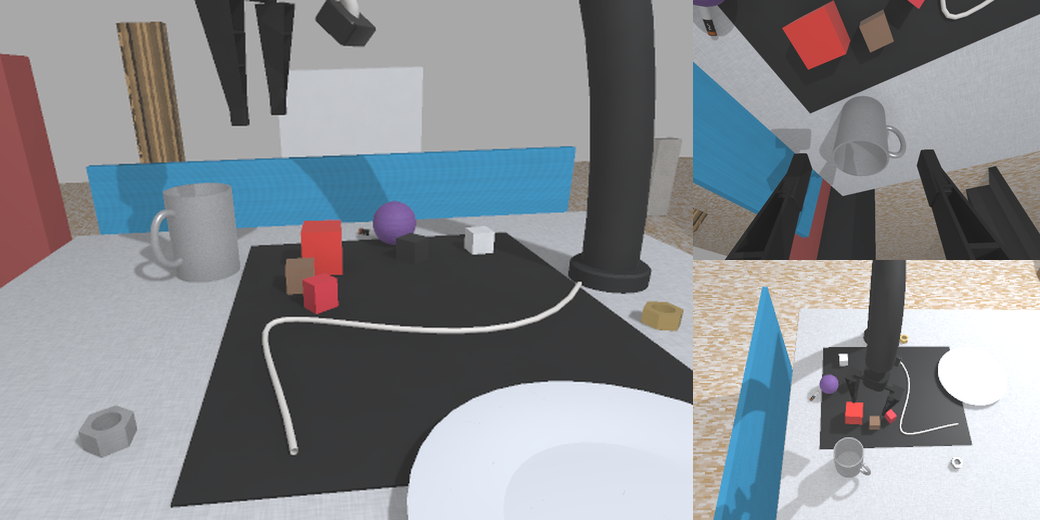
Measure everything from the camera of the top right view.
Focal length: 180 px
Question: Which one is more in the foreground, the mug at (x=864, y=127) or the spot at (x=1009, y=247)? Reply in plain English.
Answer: Of the two, the mug at (x=864, y=127) and the spot at (x=1009, y=247), the one nearest the camera is the mug at (x=864, y=127).

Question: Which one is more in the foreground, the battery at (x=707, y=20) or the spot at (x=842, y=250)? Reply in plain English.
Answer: Of the two, the battery at (x=707, y=20) and the spot at (x=842, y=250), the one nearest the camera is the battery at (x=707, y=20).

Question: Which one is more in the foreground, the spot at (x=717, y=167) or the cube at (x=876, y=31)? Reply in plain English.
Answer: Of the two, the spot at (x=717, y=167) and the cube at (x=876, y=31), the one nearest the camera is the cube at (x=876, y=31).

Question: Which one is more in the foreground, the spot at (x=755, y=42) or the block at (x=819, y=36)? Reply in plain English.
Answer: Of the two, the spot at (x=755, y=42) and the block at (x=819, y=36), the one nearest the camera is the block at (x=819, y=36).

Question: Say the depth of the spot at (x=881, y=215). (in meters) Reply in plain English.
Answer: The spot at (x=881, y=215) is at a depth of 2.128 m.

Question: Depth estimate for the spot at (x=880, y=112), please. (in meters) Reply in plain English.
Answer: Measured from the camera, the spot at (x=880, y=112) is 0.310 m away.

